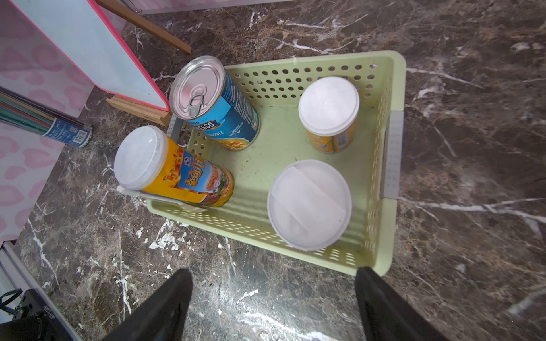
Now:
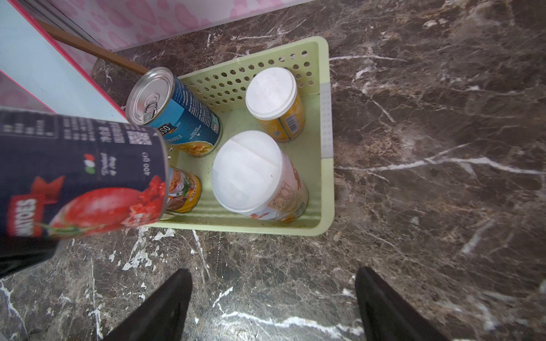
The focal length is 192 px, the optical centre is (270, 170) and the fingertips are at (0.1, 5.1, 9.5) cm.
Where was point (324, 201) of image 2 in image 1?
[382, 245]
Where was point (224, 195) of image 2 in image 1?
[280, 224]
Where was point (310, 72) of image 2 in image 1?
[371, 85]
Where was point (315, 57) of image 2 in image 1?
[386, 74]
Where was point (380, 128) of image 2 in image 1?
[438, 160]
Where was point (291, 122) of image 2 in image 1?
[342, 138]
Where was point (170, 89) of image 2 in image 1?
[220, 85]
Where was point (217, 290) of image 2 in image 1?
[242, 289]
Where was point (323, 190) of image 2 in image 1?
[382, 234]
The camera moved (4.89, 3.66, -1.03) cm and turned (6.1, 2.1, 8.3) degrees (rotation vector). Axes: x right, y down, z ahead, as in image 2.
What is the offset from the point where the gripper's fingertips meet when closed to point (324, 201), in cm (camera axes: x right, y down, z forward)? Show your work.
In image 1: (382, 245)
Lens distortion: small
With the camera's turn undone = (382, 245) rotated by (-6.1, -2.1, -8.3) degrees = (389, 250)
Parallax in x = 389 − 324 = 65 px
Pixels from centre = 389 − 270 = 119 px
Depth = (focal length × move right − pixels from centre × move ahead) / parallax = (192 × 4.89 − 119 × (-1.03)) / 65 = (938.88 − (-122.57)) / 65 = 1061.45 / 65 = 16.3 cm
Right of the camera = (x − centre x) × depth / focal length = (324 − 270) × 16.3 / 192 = 4.6 cm
Down from the camera = (y − centre y) × depth / focal length = (201 − 170) × 16.3 / 192 = 2.6 cm
From the fingertips = (right, down, depth) − fingertips = (4.6, 2.6, 16.3) − (0.1, 5.1, 9.5) = (4.5, -2.5, 6.8) cm
If I closed now, would that point be between the fingertips? no
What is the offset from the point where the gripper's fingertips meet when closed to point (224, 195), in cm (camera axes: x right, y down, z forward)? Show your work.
In image 1: (280, 224)
Lens distortion: small
With the camera's turn undone = (280, 224) rotated by (-6.1, -2.1, -8.3) degrees = (283, 245)
Parallax in x = 283 − 224 = 59 px
Pixels from centre = 283 − 270 = 13 px
Depth = (focal length × move right − pixels from centre × move ahead) / parallax = (192 × 4.89 − 13 × (-1.03)) / 59 = (938.88 − (-13.39)) / 59 = 952.27 / 59 = 16.1 cm
Right of the camera = (x − centre x) × depth / focal length = (224 − 270) × 16.1 / 192 = -3.9 cm
Down from the camera = (y − centre y) × depth / focal length = (195 − 170) × 16.1 / 192 = 2.1 cm
From the fingertips = (right, down, depth) − fingertips = (-3.9, 2.1, 16.1) − (0.1, 5.1, 9.5) = (-4.0, -3.0, 6.6) cm
If I closed now, would that point be between the fingertips? no
